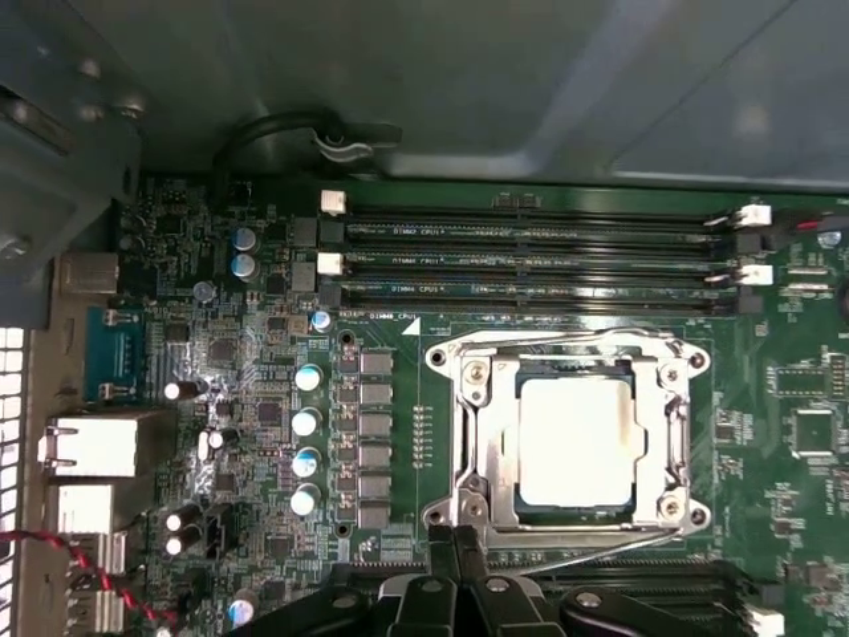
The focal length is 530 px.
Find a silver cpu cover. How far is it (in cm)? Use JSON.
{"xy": [571, 421], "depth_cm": 17.7}
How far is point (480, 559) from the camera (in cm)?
12.7
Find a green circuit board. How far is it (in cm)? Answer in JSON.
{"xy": [771, 404], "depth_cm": 19.0}
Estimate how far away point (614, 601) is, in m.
0.102
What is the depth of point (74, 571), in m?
0.160
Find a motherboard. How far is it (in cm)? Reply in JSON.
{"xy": [564, 370], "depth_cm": 18.1}
